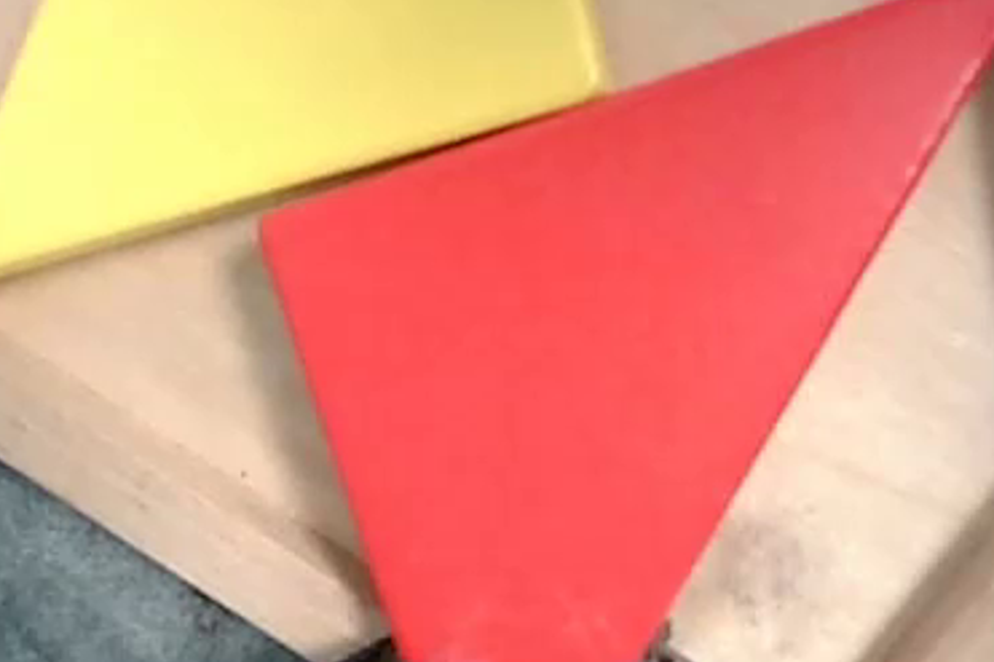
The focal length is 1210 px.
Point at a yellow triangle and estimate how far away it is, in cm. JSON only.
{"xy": [271, 17], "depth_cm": 11.8}
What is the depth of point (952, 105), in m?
0.104
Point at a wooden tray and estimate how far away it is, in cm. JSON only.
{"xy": [944, 507], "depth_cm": 12.0}
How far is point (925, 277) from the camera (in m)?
0.116
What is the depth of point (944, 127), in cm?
10.5
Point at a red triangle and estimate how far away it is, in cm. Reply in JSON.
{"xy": [563, 320], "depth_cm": 11.5}
